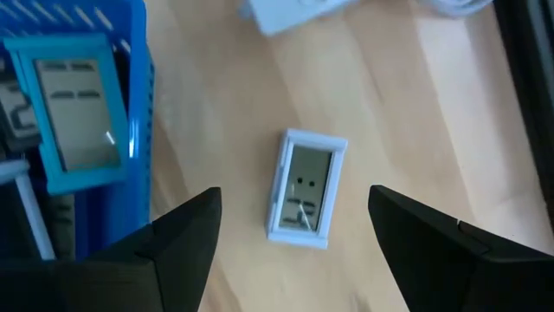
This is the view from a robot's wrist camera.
<question>check: width of the grey screen < 0.4 inches? Return a boolean.</question>
<answer>False</answer>
<question>I need the length of the grey screen. Tell me briefly.</question>
<answer>Roughly 1.9 inches.</answer>
<question>What is the distance between the camera and the grey screen? Tell me briefly.</question>
<answer>Depth: 6.5 inches.</answer>
